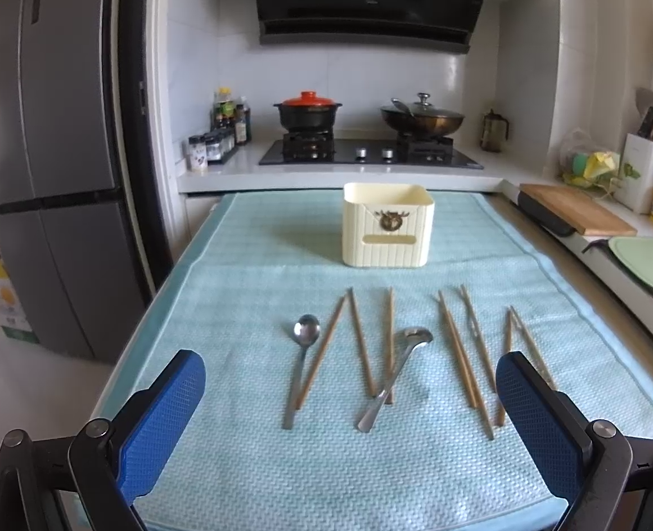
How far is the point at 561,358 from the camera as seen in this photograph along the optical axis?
0.417 m

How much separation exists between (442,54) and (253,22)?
85.4 cm

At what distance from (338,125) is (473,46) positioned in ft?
2.462

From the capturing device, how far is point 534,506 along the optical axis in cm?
24.4

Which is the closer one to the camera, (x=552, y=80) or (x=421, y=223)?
(x=421, y=223)

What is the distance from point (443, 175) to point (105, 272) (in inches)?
47.59

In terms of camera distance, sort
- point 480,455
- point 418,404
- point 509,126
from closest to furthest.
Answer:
1. point 480,455
2. point 418,404
3. point 509,126

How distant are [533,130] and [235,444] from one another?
137.5cm

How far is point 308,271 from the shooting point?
0.642 metres

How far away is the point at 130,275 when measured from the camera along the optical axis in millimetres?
1092

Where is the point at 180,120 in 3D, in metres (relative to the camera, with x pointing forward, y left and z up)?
(0.989, 0.480, 0.464)

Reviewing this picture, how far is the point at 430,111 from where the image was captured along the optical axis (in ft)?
3.677

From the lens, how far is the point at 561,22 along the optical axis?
772 mm

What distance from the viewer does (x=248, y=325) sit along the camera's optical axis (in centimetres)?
51.3

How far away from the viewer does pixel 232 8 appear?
118.0 cm

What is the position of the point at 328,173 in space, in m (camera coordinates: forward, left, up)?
(0.992, -0.003, 0.269)

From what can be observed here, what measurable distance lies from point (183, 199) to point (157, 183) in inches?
4.59

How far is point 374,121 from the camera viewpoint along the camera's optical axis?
1463 millimetres

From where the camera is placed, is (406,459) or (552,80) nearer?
(406,459)

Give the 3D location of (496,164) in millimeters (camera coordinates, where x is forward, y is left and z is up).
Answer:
(1155, -637, 379)

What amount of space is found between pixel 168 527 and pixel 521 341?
519 millimetres

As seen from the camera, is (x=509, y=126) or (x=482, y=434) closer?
(x=482, y=434)

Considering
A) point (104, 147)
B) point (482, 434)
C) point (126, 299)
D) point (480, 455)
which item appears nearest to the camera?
point (480, 455)
